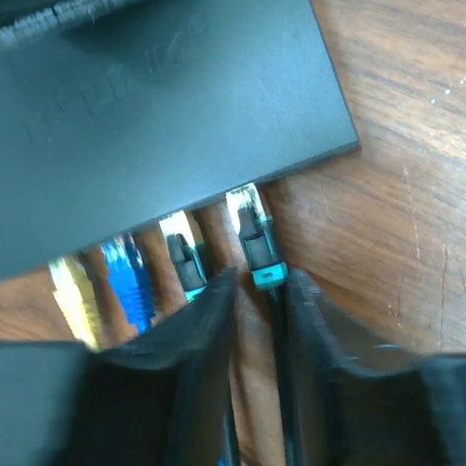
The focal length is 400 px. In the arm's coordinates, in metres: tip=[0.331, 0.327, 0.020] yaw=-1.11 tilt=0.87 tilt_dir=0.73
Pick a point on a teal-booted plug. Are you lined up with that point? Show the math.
Teal-booted plug: at (253, 232)
Going straight down, the gripper lands at: (259, 277)
Offset right in the picture ≈ 0.003 m
Offset up in the picture ≈ 0.017 m
Picture right, in the arm's axes = (cos(yaw), sin(yaw)) = (cos(-1.11), sin(-1.11)) = (0.445, -0.896)
Picture up, in the arm's axes = (-sin(yaw), cos(yaw)) = (0.896, 0.445)
Move = offset right × picture right + offset up × picture up = 0.003 × (0.445, -0.896) + 0.017 × (0.896, 0.445) = (0.017, 0.005) m
Target = tip + move = (0.331, 0.327) + (0.017, 0.005) = (0.348, 0.332) m
Distance to move = √(0.017² + 0.005²) = 0.018 m
Lined up (within 0.02 m)? 0.018 < 0.02, so yes
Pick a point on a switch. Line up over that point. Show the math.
Switch: at (135, 101)
Going straight down, the gripper lands at: (259, 277)
Offset right in the picture ≈ -0.036 m
Offset up in the picture ≈ 0.062 m
Picture right, in the arm's axes = (cos(yaw), sin(yaw)) = (cos(-1.11), sin(-1.11)) = (0.445, -0.896)
Picture up, in the arm's axes = (-sin(yaw), cos(yaw)) = (0.896, 0.445)
Move = offset right × picture right + offset up × picture up = -0.036 × (0.445, -0.896) + 0.062 × (0.896, 0.445) = (0.040, 0.060) m
Target = tip + move = (0.331, 0.327) + (0.040, 0.060) = (0.371, 0.387) m
Distance to move = √(0.040² + 0.060²) = 0.072 m
Lined up before the move (within 0.02 m)? 0.072 ≥ 0.02, so no
